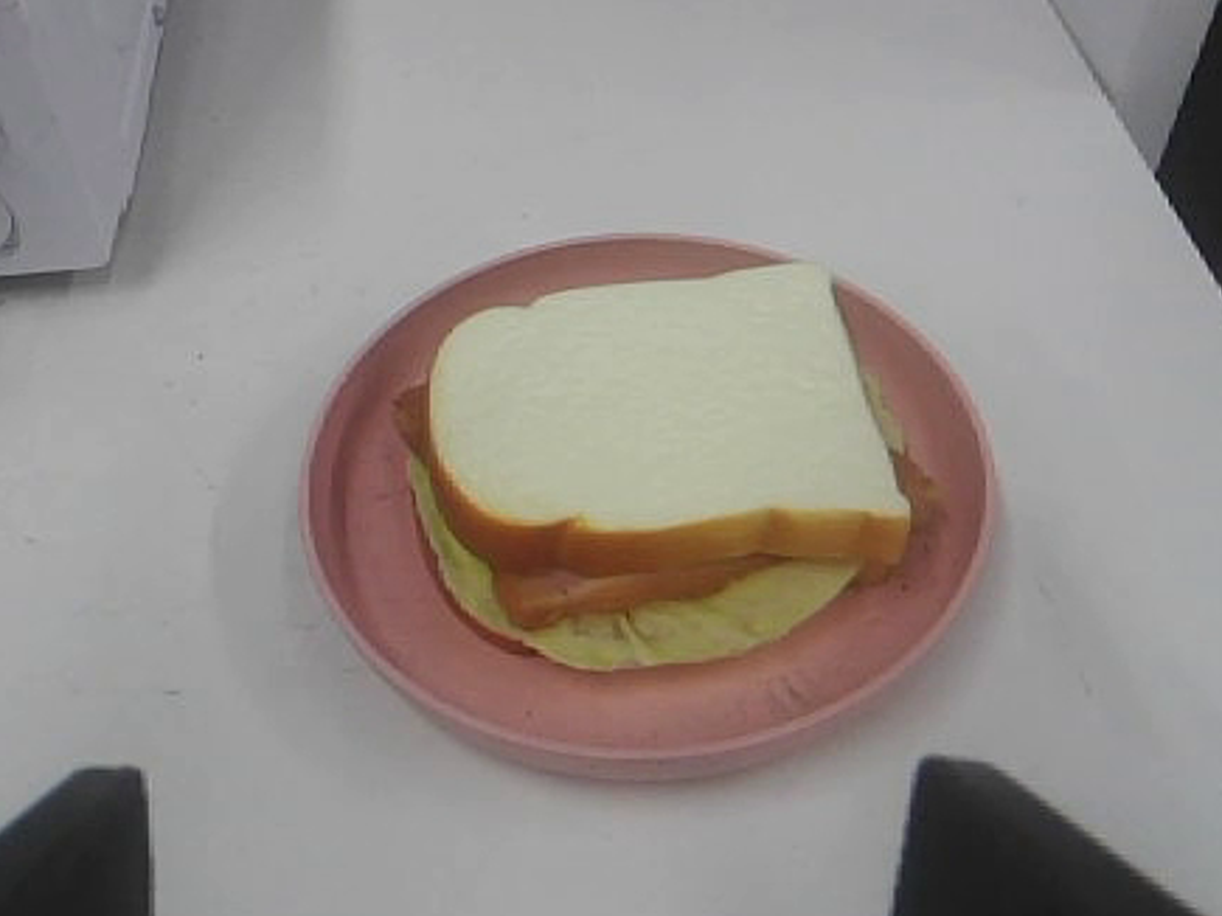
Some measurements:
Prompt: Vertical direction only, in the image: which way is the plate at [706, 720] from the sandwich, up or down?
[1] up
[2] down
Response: [2]

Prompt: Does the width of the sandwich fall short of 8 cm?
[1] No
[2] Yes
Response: [1]

